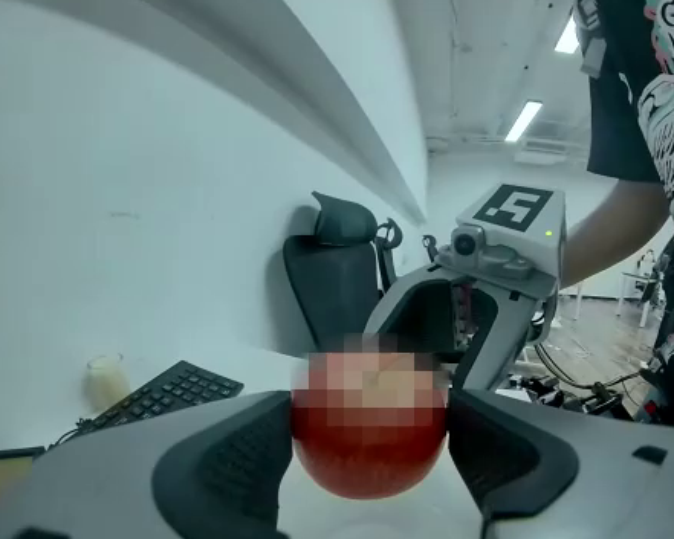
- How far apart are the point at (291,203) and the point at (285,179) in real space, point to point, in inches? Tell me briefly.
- The real-world distance between the point at (291,203) and the point at (285,179) is approximately 3 in.
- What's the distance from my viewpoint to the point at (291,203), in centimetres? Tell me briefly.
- Relative to the camera, the point at (291,203) sits at a depth of 70 cm.
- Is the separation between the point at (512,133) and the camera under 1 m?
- no
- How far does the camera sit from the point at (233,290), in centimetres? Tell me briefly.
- In camera coordinates, the point at (233,290) has a depth of 52 cm.
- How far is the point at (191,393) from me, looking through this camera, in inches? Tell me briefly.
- Along the camera's viewing axis, the point at (191,393) is 11 in out.
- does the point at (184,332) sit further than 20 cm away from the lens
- yes
